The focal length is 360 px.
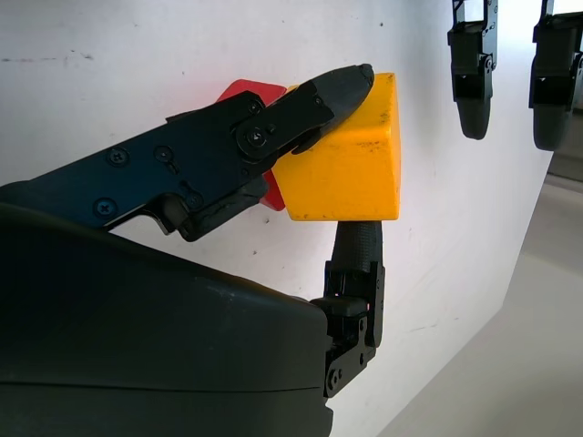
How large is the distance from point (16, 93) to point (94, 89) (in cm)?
2.9

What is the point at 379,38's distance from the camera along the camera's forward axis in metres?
0.268

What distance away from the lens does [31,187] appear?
0.063m

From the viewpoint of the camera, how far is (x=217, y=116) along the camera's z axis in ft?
0.277

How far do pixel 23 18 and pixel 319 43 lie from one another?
6.24 inches

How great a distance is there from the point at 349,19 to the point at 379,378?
44.2 centimetres

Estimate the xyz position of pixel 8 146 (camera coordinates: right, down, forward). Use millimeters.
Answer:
(-122, -31, 149)

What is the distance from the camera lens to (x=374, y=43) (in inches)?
10.49

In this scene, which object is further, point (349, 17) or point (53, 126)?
point (349, 17)

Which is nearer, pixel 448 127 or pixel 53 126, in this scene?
pixel 53 126

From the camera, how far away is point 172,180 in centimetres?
7.7

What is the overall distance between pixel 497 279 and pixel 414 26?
1.823ft

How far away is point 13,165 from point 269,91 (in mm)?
118

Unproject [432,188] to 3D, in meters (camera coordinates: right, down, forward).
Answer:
(0.150, -0.036, 0.402)

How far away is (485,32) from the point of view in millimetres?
260

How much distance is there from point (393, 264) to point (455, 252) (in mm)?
150

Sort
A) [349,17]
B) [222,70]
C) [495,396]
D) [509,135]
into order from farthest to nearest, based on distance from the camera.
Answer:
1. [495,396]
2. [509,135]
3. [349,17]
4. [222,70]

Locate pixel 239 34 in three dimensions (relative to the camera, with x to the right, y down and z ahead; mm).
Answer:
(-33, -103, 197)

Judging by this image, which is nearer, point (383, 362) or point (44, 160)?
point (44, 160)

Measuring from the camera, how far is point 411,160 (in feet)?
1.171

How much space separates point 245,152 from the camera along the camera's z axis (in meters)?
0.085

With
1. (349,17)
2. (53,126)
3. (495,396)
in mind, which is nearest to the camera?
(53,126)

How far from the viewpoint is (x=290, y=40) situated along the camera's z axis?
21.9 cm
